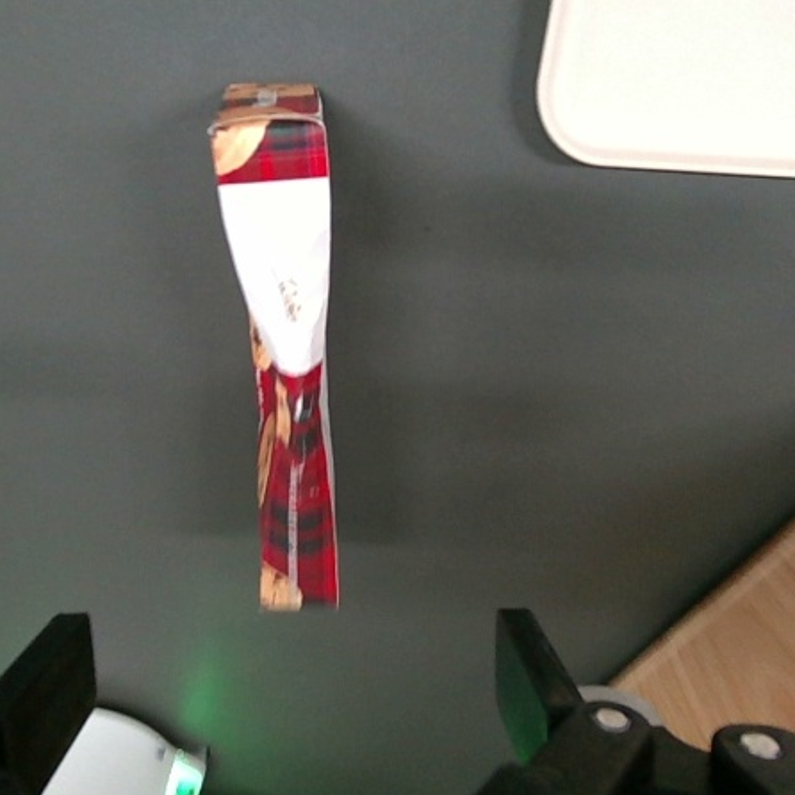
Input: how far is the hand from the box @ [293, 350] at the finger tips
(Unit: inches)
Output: About 4.9 inches straight-line.
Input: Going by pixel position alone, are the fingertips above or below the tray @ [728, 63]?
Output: In the photo, the fingertips are below the tray @ [728, 63].
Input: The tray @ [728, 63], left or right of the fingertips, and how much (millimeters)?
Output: Estimate: 182 millimeters to the right.
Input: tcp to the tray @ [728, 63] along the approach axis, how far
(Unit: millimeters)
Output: It's 164 millimeters.
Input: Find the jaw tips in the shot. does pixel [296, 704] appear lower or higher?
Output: In the shot, pixel [296, 704] appears lower than the jaw tips.
